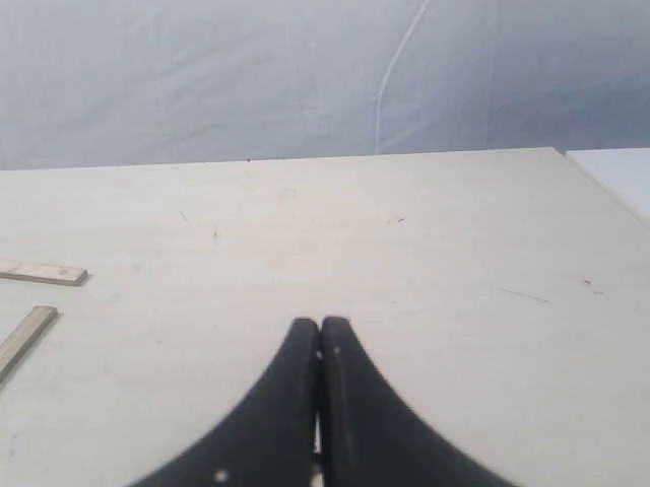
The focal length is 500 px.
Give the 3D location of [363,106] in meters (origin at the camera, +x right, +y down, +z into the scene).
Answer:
(0.061, -0.181, 0.772)

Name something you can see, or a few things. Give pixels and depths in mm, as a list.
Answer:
- holed stick (42, 272): 472 mm

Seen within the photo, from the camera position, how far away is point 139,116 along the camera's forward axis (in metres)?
0.764

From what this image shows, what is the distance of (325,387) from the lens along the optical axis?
9.1 centimetres

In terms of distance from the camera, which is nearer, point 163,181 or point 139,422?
point 139,422

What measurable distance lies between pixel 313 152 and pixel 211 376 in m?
0.494

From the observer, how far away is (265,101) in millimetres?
761

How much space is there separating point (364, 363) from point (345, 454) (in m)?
0.029

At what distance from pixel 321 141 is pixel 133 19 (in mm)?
315

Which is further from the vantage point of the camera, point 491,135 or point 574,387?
point 491,135

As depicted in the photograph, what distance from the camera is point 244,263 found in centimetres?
48.8

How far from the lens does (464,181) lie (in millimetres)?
635

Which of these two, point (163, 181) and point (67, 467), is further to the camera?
point (163, 181)

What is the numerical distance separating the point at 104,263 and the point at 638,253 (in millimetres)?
524

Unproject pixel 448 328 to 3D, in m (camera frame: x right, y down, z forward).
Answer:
(0.101, 0.086, 0.408)

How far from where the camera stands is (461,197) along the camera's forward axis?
59.9cm

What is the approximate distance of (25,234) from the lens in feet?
1.745

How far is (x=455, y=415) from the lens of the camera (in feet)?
1.109
